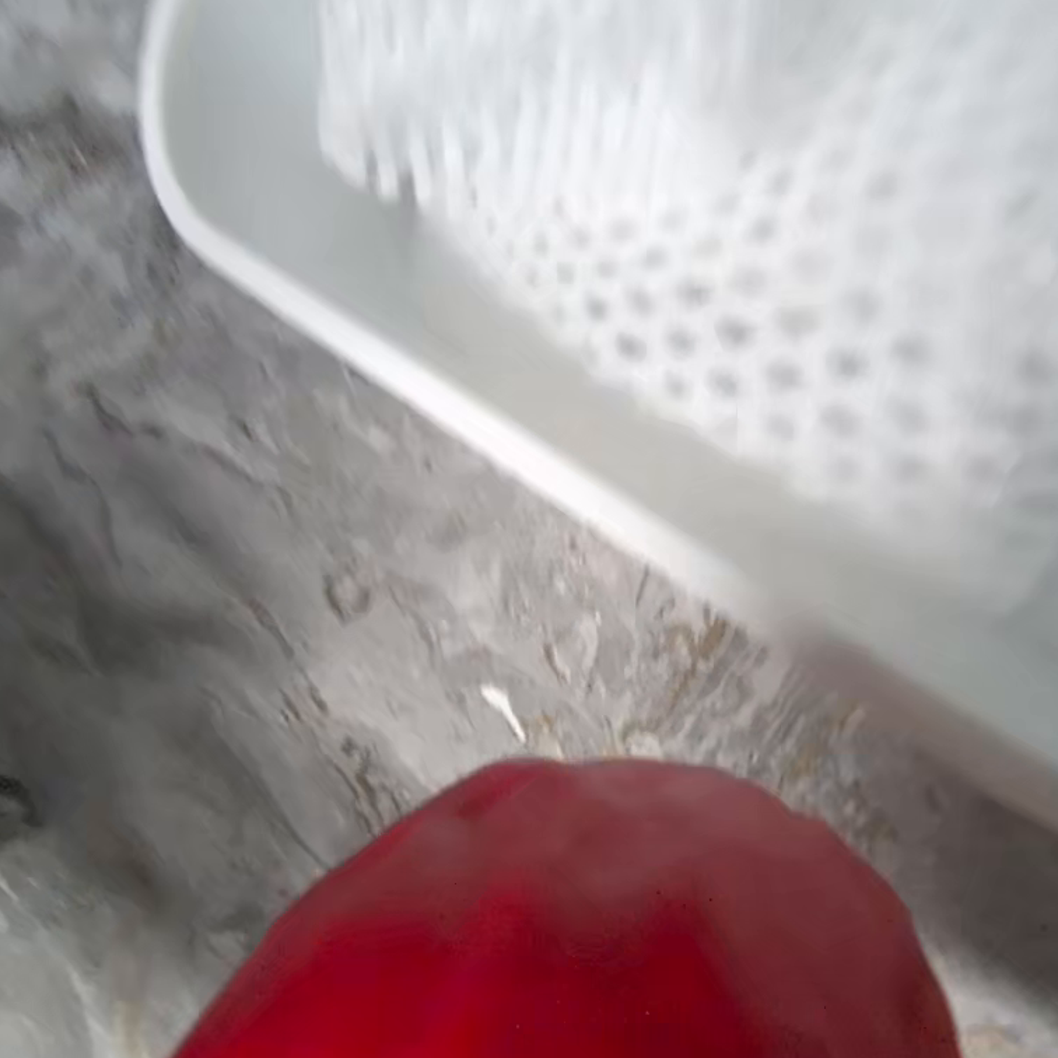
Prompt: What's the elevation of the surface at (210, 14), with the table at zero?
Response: It's 6.1 centimeters up.

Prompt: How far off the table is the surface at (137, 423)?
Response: It's 0.0 centimeters up.

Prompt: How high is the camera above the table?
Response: The camera is at 17.3 centimeters.

